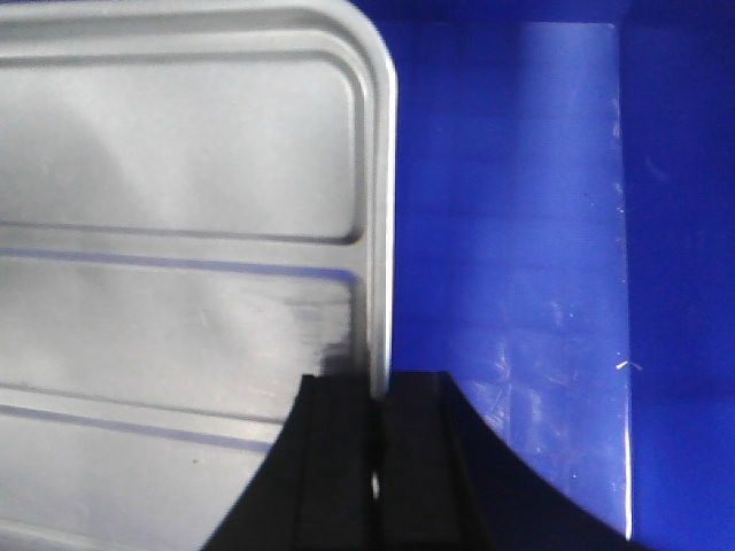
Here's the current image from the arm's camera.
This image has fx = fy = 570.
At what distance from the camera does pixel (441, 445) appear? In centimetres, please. 9 cm
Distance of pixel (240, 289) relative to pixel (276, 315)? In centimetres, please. 1 cm
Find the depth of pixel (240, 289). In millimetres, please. 135 mm
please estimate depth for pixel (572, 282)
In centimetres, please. 29 cm
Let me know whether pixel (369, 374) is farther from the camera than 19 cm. No
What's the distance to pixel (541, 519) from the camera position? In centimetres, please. 7 cm
